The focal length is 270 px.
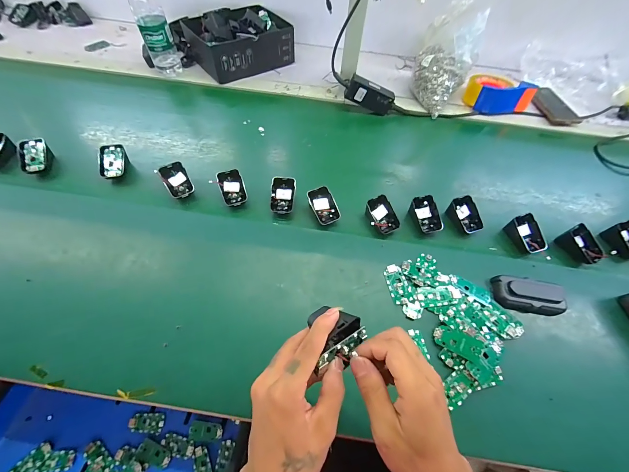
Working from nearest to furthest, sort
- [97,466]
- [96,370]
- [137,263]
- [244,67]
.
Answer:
[96,370], [137,263], [97,466], [244,67]

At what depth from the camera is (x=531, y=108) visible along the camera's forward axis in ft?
2.436

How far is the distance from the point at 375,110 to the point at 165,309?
617mm

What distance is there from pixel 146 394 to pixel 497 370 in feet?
1.582

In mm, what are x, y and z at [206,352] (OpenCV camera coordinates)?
(-158, 169, 400)

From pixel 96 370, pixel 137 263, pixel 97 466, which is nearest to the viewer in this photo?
pixel 96 370

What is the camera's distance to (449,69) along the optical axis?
0.660m

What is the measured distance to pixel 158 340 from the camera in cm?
39.5

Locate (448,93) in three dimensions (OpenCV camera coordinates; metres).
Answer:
(0.332, -0.354, 0.681)

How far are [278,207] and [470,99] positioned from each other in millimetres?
593

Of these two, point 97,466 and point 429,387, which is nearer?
point 429,387

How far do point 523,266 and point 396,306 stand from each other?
0.252m

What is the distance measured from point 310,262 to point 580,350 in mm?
437

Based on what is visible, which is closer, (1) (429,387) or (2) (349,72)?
(1) (429,387)

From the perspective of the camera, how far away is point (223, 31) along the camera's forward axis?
28.32 inches

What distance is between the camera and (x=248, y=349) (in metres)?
0.408

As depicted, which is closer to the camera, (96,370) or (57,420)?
(96,370)

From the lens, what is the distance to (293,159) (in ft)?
2.065

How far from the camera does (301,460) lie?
8.15 inches

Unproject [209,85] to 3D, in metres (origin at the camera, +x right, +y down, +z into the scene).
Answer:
(-0.276, -0.396, 0.720)

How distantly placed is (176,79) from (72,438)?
2.713ft

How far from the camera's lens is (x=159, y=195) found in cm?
53.8

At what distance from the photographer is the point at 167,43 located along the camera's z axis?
26.44 inches
